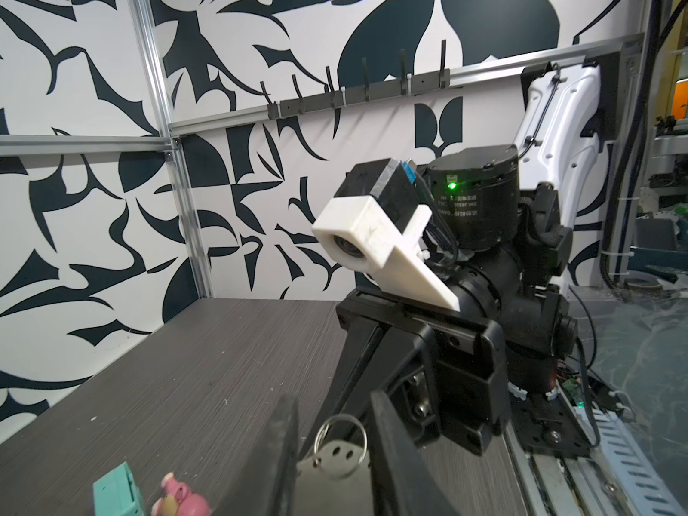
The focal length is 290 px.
**Give an estimate of the distance between the surface at [87, 161] and the surface at [644, 172]. (Unit: centimeters) Answer in a sentence.**
The direct distance between the surface at [87, 161] and the surface at [644, 172] works out to 112.2 centimeters.

**Is the gap between the camera and the surface at [440, 114] smaller than 100 centimeters? Write 1 for yes and 0 for no.**
1

**How far away does the surface at [506, 436] sit from the point where this was shot in centimeters? Answer in a sentence.**
Looking through the camera, the surface at [506, 436] is about 37.2 centimeters away.

**Which sits in front relative to the camera, the surface at [87, 161] or the surface at [274, 456]? Answer in a sentence.**
Between the surface at [87, 161] and the surface at [274, 456], the lens is nearest to the surface at [274, 456].

**Give the depth of the surface at [303, 69] relative to the camera. (Unit: centimeters) Answer in a sentence.**
The picture puts the surface at [303, 69] at a depth of 64.4 centimeters.

**Is distance camera to the surface at [644, 172] smaller than 40 centimeters? Write 1 for yes and 0 for no.**
0

**Guess how far the surface at [649, 413] is from the lens. (Unit: centimeters) Answer in a sentence.**
Measured from the camera, the surface at [649, 413] is 38.1 centimeters away.

